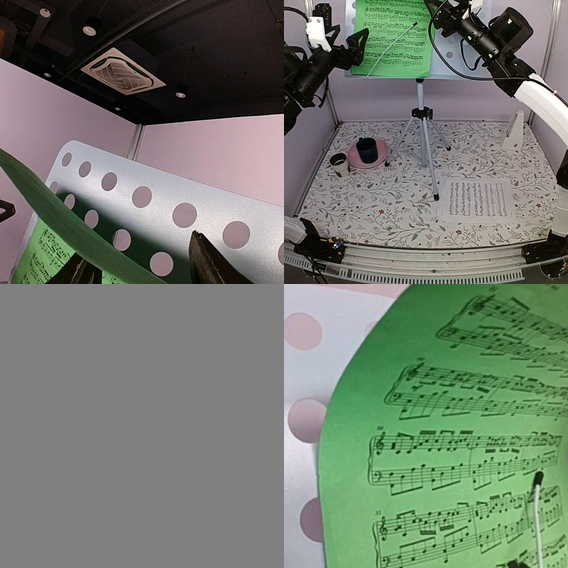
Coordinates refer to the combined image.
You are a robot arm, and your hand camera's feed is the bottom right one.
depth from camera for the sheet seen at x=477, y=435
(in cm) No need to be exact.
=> About 18 cm.
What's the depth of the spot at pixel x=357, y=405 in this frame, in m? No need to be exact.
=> About 0.13 m.
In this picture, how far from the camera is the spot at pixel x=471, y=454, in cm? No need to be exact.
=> About 18 cm.
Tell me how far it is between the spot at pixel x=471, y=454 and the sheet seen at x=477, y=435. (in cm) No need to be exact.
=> About 1 cm.
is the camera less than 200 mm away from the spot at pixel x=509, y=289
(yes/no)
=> Yes.
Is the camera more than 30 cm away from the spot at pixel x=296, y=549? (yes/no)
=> No.
